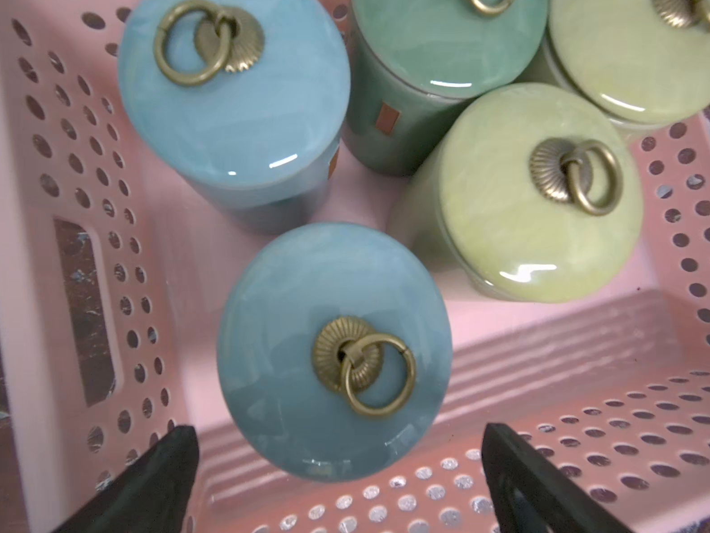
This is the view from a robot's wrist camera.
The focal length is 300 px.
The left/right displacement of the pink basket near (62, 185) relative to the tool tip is 4.3 in to the left.
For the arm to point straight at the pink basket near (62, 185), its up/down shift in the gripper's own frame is 2.4 in up.
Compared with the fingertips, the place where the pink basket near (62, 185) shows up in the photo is higher.
